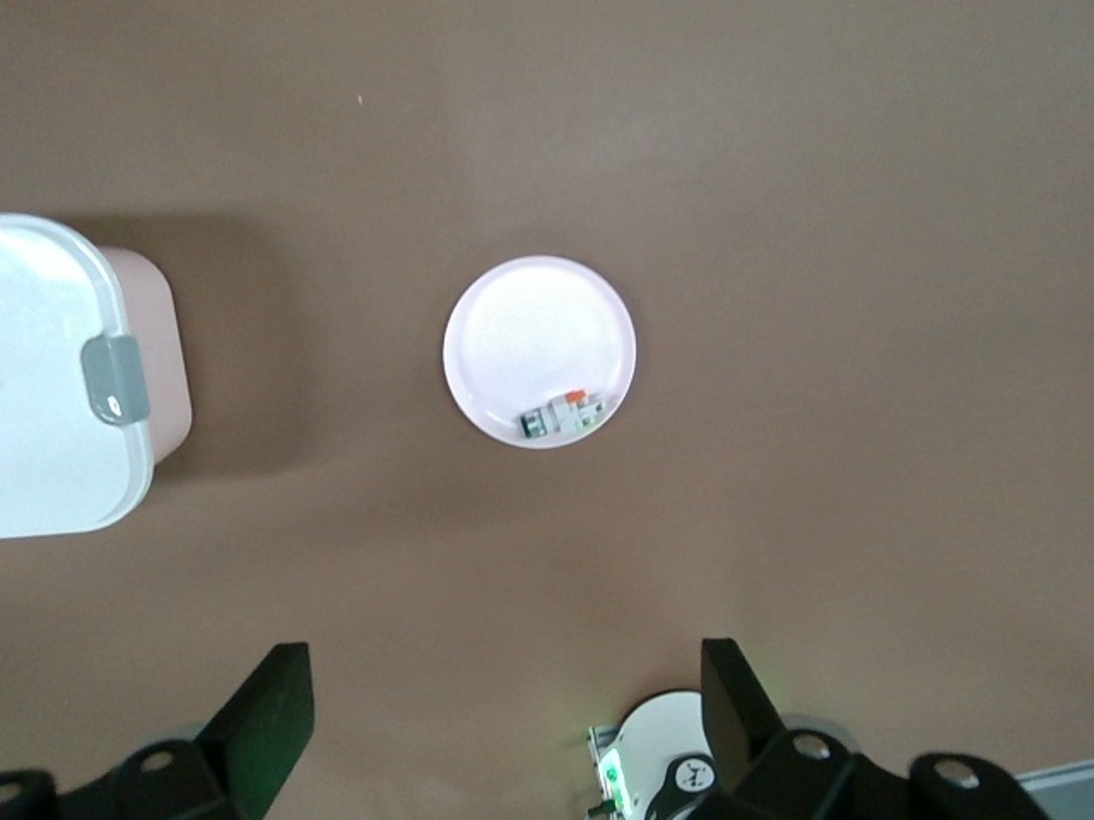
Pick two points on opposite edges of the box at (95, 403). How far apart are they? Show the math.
Real span: about 21.5 cm
Edge pixels: (95, 246), (95, 528)
Span in pixels = 528 - 246 = 282 px
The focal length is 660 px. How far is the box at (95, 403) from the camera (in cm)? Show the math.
Distance = focal length * real span / span in pixels = 660 * 21.5 / 282 = 50.3 cm
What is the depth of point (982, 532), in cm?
72.0
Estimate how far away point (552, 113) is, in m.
0.598
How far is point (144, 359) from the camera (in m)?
0.537
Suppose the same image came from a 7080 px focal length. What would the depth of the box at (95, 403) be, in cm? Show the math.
Distance = focal length * real span / span in pixels = 7080 * 21.5 / 282 = 539.8 cm
